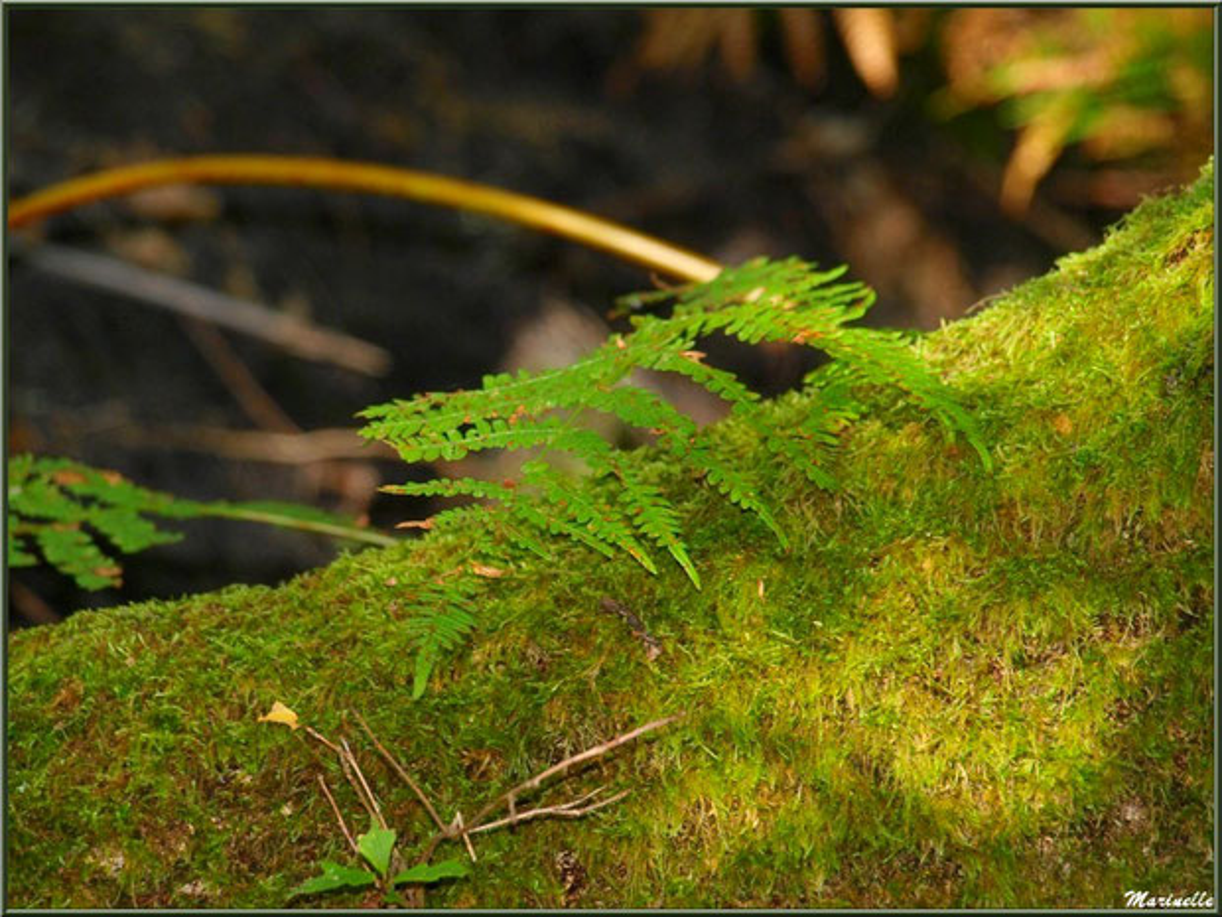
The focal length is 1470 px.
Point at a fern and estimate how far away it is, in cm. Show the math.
Location: (610, 389)
Opposite edges: (391, 490), (905, 348)
Size in the image = √((905 - 391)² + (490 - 348)²) = 533 px
Physical size ≈ 19.2 cm
Distance = focal length · physical size / size in the image = 1470 · 19.2 / 533 = 53.0 cm
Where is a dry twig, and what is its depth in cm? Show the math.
Location: (537, 783)
Opposite edges: (420, 856), (680, 718)
Size in the image = √((680 - 420)² + (856 - 718)²) = 294 px
Physical size ≈ 9.2 cm
Distance = focal length · physical size / size in the image = 1470 · 9.2 / 294 = 46.0 cm
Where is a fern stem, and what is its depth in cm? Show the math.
Location: (298, 523)
Opposite edges: (200, 505), (401, 543)
Size in the image = √((401 - 200)² + (543 - 505)²) = 205 px
Physical size ≈ 10.1 cm
Distance = focal length · physical size / size in the image = 1470 · 10.1 / 205 = 72.4 cm
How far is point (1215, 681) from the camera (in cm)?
46.7
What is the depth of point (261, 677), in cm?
49.6
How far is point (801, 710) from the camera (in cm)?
47.6
